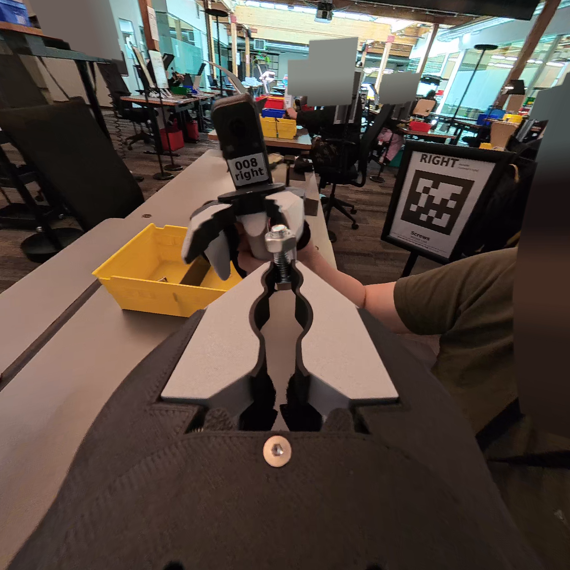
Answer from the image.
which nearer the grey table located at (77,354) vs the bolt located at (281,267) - the bolt
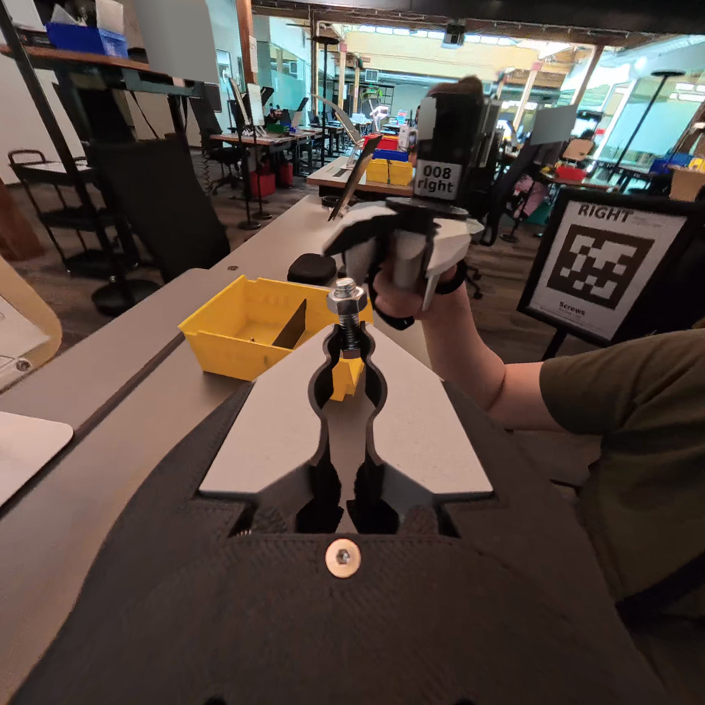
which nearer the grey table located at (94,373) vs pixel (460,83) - pixel (460,83)
